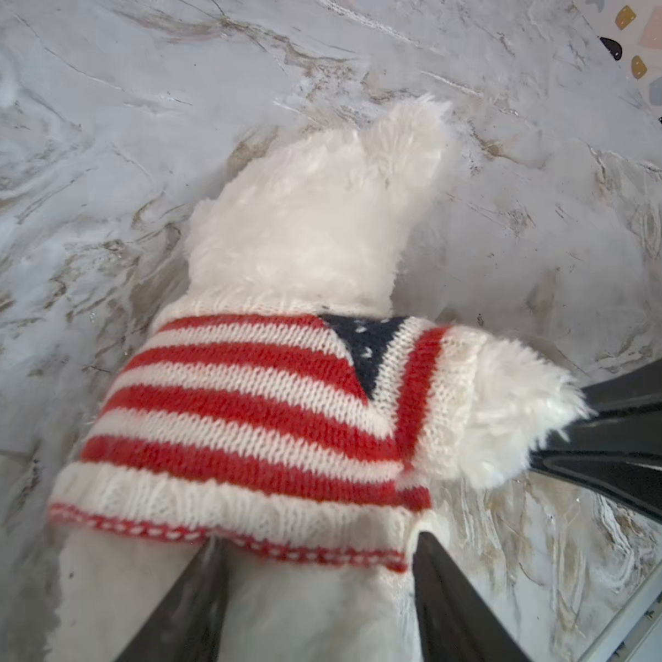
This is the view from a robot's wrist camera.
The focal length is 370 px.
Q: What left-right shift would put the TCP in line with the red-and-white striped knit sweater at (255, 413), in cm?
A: left by 1.6
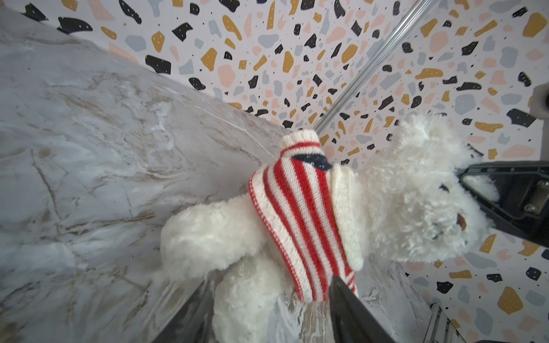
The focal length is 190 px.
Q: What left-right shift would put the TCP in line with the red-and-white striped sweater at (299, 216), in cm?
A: right by 2.7
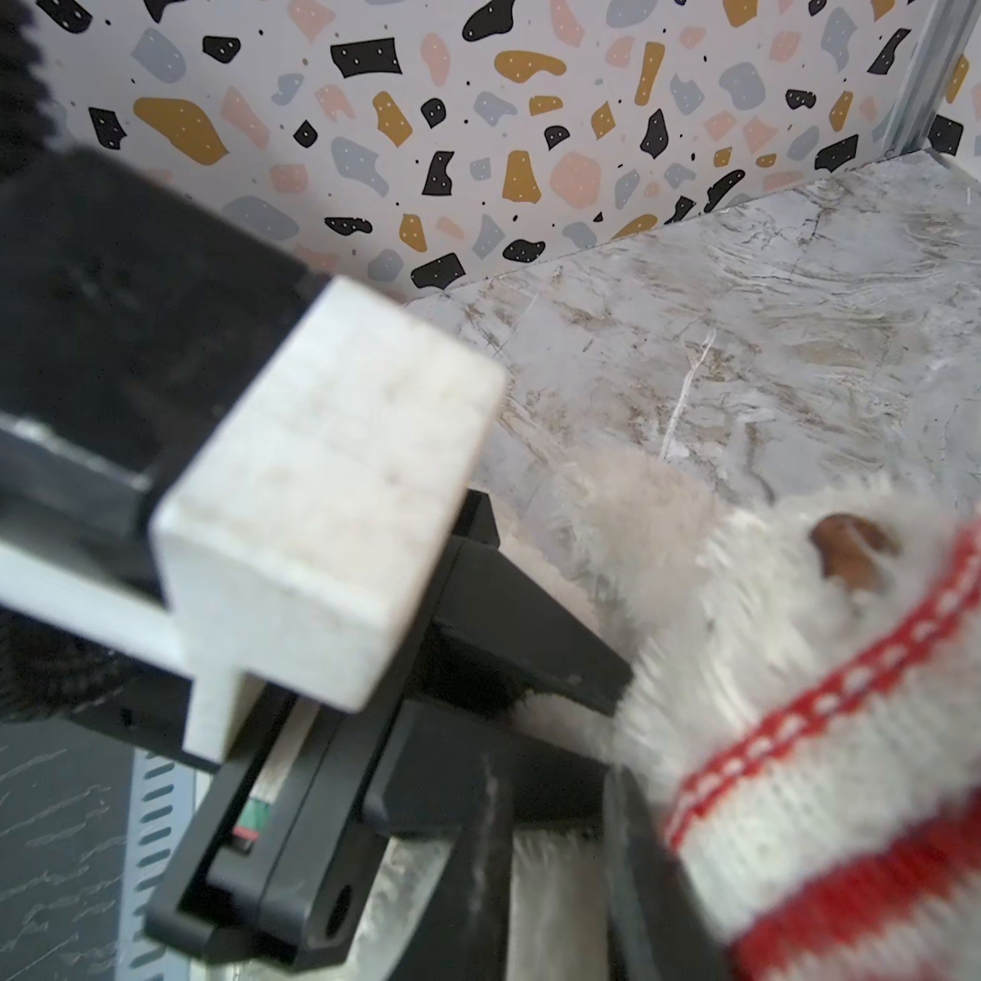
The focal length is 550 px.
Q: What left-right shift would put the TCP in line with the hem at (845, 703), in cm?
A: right by 3.1
